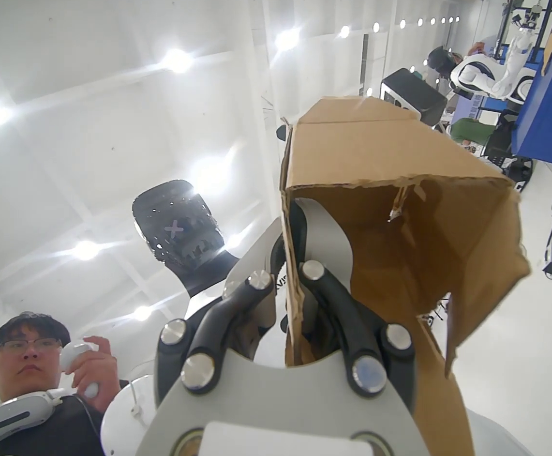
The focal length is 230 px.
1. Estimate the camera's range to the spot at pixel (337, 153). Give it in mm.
100 mm
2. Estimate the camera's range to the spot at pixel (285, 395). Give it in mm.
56 mm
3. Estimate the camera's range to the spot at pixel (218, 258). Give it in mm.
535 mm
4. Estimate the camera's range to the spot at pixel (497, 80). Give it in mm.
1400 mm
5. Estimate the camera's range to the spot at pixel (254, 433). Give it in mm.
50 mm
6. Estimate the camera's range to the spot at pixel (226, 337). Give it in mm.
74 mm
